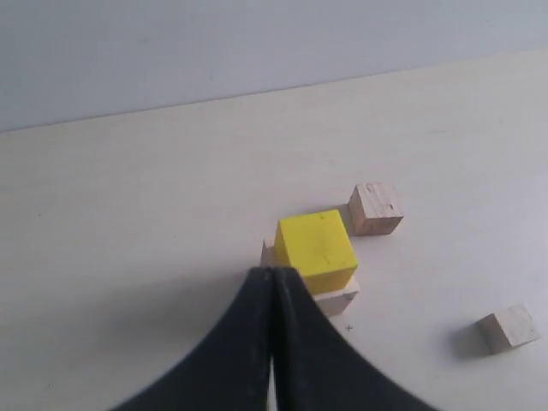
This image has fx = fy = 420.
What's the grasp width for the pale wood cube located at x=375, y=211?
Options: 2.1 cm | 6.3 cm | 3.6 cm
6.3 cm
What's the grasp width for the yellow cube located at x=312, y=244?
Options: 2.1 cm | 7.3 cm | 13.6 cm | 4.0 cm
7.3 cm
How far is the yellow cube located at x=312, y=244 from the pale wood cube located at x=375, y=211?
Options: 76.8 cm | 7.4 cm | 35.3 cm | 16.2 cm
16.2 cm
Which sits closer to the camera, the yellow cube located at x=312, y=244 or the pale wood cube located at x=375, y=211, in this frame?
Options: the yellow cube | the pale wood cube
the yellow cube
